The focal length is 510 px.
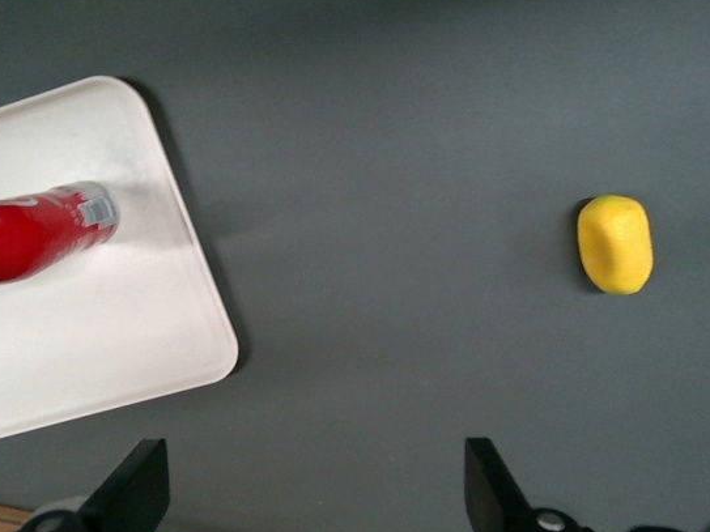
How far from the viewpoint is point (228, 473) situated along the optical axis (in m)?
0.483

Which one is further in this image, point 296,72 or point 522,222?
point 522,222

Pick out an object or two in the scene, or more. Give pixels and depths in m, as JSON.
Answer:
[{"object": "tray", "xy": [75, 340], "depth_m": 0.442}]

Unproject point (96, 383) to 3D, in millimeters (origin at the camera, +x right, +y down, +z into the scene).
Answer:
(-238, 108, 453)

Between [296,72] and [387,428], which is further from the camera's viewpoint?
[387,428]

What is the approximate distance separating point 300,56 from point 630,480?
0.496 meters

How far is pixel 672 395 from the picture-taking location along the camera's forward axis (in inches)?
18.40

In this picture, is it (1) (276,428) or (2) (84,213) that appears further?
(1) (276,428)

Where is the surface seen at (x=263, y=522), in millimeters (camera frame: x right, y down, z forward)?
(-93, 259, 500)

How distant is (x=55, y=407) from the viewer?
1.509 feet

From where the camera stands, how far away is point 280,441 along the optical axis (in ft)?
1.557

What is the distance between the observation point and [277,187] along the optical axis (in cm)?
40.9

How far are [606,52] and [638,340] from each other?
0.246 meters

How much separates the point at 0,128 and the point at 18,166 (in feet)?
0.102

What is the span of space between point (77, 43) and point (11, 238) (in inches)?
6.92

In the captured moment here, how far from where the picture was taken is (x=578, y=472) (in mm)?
489

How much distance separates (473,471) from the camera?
0.127 meters

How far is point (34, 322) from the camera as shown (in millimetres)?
437
